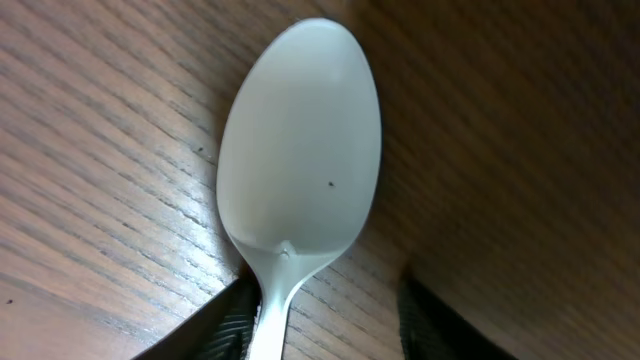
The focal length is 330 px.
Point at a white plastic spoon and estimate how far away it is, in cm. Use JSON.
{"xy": [298, 165], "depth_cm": 7.7}
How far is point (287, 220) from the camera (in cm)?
8.3
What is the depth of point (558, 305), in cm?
9.8
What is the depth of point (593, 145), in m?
0.08
